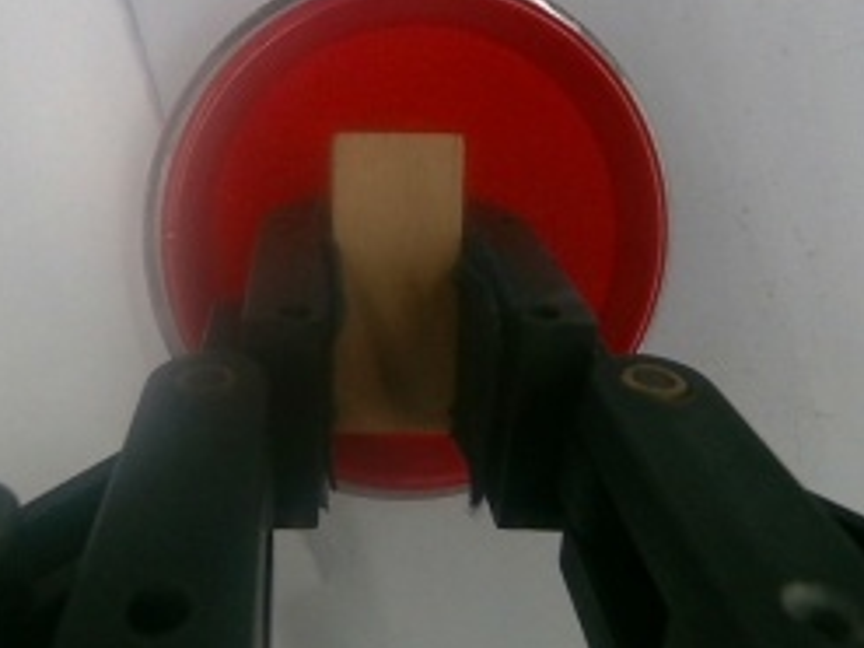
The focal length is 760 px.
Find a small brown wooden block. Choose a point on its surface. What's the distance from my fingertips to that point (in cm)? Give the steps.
Where the fingertips would meet: pixel (384, 285), depth ≈ 11.2 cm
Small brown wooden block: pixel (393, 169), depth ≈ 8.9 cm
Ahead = object depth − fingertip depth = 8.9 − 11.2 = -2.3 cm
Right of the fingertips ≈ -0.1 cm
Down from the fingertips ≈ -1.5 cm
Total distance = √(ahead² + right² + down²) = √((-2.3)² + (-0.1)² + (-1.5)²) = 2.7 cm
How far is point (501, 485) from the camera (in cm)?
7.9
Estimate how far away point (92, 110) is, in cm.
11.9
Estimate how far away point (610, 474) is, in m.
0.065
